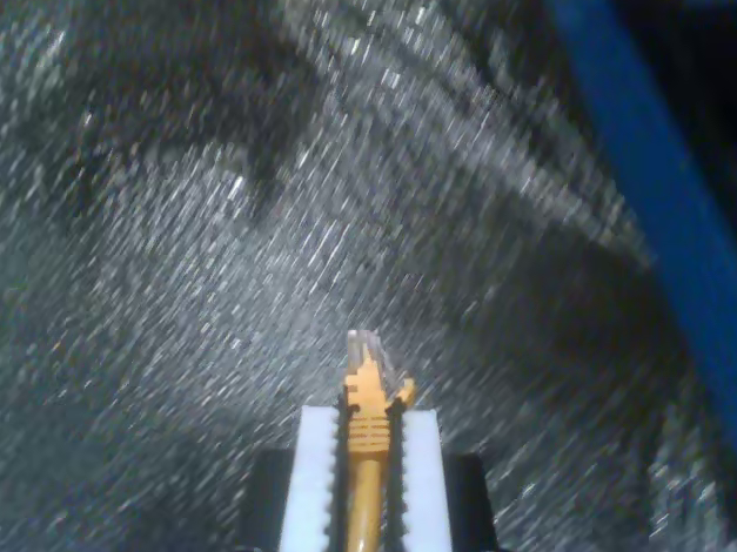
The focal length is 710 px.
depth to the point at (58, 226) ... 0.418 m
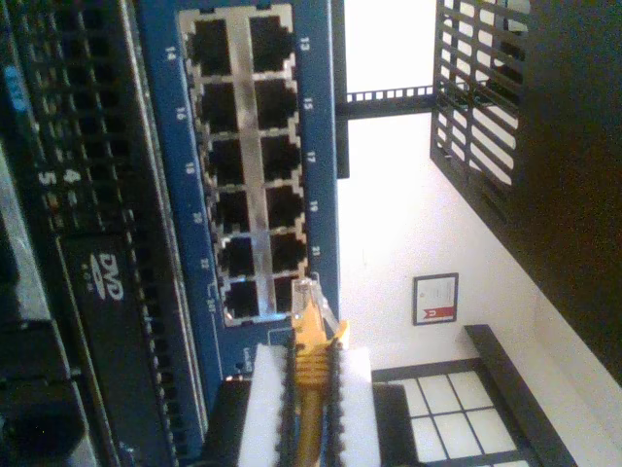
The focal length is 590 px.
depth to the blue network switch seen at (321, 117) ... 0.148 m
